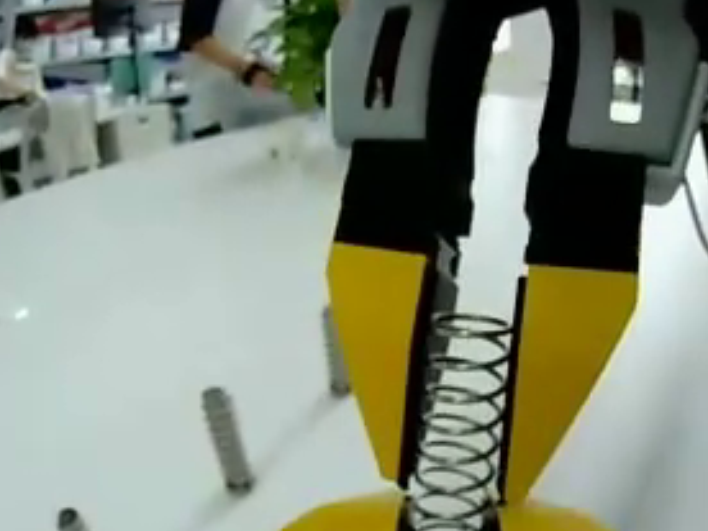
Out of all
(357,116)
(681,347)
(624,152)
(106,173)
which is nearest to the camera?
(624,152)

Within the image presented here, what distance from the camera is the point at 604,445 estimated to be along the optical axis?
0.811 feet

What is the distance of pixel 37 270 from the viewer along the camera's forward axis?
0.574m

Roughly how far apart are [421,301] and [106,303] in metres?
0.446

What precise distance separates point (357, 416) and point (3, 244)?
663mm

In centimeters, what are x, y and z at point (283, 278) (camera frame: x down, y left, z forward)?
(1.2, 6.5, 49.6)

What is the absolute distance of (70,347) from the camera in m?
0.399

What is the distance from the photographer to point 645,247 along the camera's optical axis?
480mm

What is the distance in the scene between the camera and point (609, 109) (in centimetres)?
9.3

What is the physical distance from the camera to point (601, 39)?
95 millimetres

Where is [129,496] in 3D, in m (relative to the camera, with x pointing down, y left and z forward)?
(0.118, 0.121, 0.248)

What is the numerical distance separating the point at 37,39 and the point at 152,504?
4648 mm

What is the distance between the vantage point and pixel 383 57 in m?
0.113

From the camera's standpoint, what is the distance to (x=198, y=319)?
43.0cm

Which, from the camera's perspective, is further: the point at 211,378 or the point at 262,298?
the point at 262,298

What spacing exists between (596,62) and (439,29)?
0.113 feet

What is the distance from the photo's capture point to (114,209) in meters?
0.813

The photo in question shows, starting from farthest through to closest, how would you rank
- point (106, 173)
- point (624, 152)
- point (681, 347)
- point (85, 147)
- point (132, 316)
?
1. point (85, 147)
2. point (106, 173)
3. point (132, 316)
4. point (681, 347)
5. point (624, 152)

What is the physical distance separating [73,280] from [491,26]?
0.538 meters

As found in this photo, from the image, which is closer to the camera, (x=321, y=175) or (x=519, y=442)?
(x=519, y=442)

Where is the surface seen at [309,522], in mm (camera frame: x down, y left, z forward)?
(48, 10, 95)

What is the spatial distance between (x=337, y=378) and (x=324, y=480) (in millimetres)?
78

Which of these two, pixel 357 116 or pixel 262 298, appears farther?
pixel 262 298
